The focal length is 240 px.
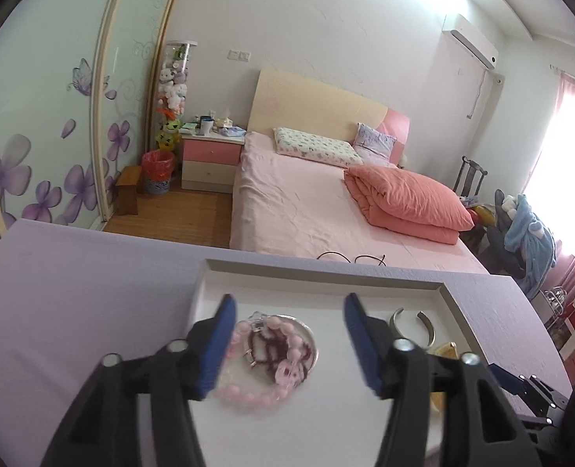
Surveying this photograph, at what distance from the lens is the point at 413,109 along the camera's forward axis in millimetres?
1951

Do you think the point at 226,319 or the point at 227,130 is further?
the point at 227,130

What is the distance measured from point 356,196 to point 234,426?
1.291m

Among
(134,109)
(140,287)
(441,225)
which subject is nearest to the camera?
(140,287)

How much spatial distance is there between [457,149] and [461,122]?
1.184 feet

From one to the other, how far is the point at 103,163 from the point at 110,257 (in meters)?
1.326

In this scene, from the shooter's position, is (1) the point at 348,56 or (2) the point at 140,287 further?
(1) the point at 348,56

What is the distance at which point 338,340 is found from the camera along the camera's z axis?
222 mm

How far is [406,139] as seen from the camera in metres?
2.144

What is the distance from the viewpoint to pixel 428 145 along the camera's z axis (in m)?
2.204

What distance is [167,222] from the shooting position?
1409 millimetres

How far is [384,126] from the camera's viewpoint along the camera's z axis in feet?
6.390

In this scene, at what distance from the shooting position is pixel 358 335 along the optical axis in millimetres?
89

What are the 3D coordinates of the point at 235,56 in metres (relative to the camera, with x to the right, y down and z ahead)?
(-0.421, -1.414, 1.510)

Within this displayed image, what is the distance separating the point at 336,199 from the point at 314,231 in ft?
1.265

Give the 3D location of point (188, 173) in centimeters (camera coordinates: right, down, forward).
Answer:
(-75.2, -45.8, 169.5)

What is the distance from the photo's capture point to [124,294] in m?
0.197

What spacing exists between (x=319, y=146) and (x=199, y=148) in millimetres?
874

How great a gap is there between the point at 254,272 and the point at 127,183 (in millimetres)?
1478

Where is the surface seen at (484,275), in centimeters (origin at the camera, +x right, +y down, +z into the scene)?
(47.2, 9.7, 42.8)

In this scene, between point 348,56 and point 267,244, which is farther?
point 348,56

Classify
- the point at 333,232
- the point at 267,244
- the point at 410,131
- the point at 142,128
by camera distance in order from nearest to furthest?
the point at 267,244, the point at 333,232, the point at 142,128, the point at 410,131

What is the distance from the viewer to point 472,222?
1.099 meters
